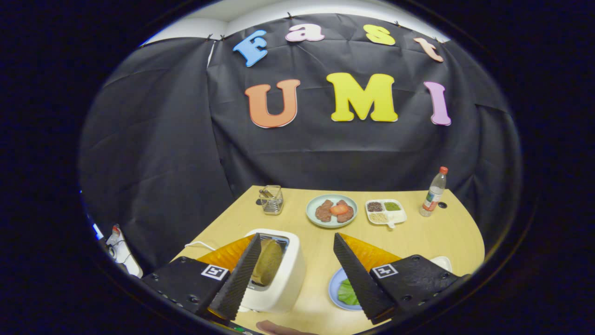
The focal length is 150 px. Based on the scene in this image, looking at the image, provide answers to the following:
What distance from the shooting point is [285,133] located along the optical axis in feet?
2.64

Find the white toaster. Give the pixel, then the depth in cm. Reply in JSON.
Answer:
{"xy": [283, 279], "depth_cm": 17.0}

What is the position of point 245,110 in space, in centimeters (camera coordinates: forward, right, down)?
(79.4, -34.2, -41.5)

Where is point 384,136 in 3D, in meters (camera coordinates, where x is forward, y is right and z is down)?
(0.691, 0.438, -0.211)

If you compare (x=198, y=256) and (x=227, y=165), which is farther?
(x=227, y=165)

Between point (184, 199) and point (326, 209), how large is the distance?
76.4cm

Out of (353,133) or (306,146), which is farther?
(306,146)

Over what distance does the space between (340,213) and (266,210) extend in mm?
294

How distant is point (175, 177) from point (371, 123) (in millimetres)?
1101

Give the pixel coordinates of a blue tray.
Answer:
[333, 291]

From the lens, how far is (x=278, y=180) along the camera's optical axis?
2.965ft

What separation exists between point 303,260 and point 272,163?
679mm

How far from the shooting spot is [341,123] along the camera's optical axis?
72.8cm

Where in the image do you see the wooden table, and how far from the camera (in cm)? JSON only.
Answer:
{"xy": [418, 232], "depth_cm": 37.0}

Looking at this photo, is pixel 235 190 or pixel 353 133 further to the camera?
pixel 235 190

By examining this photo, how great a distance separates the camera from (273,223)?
21.09 inches

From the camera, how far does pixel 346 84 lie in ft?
2.10

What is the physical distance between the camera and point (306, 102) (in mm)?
726

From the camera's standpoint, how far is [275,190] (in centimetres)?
62.5

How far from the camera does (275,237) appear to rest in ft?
0.90
